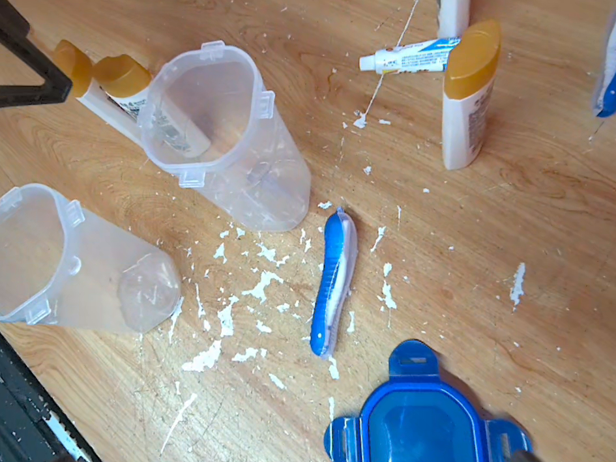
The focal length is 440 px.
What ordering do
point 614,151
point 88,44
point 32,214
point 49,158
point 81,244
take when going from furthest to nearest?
point 88,44
point 49,158
point 614,151
point 32,214
point 81,244

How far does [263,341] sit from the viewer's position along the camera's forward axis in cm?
35.2

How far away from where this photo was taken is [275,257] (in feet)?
1.212

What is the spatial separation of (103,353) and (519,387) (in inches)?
13.25

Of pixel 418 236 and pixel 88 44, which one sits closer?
pixel 418 236

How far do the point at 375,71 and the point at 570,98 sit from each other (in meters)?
0.156

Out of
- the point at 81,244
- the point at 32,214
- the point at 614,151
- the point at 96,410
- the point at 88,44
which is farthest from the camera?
the point at 88,44

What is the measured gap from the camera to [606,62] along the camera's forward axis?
12.94 inches

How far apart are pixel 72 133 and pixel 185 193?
171 mm

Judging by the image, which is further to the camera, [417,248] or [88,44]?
[88,44]

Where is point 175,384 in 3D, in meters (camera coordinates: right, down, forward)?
(-0.111, 0.118, 0.363)

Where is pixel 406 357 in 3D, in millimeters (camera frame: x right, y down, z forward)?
(70, 84, 316)

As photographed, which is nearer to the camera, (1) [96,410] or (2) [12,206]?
(2) [12,206]

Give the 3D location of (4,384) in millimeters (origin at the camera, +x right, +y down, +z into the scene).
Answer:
(-290, 137, 410)

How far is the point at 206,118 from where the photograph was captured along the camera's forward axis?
12.04 inches

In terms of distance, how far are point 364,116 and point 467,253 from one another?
139mm

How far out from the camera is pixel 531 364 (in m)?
0.298

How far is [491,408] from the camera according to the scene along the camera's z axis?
297 mm

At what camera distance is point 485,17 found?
37.7 cm

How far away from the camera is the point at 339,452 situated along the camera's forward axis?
0.311 metres

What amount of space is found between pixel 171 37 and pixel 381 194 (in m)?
0.292

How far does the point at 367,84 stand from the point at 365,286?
169 millimetres

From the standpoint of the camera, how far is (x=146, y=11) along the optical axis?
19.58 inches
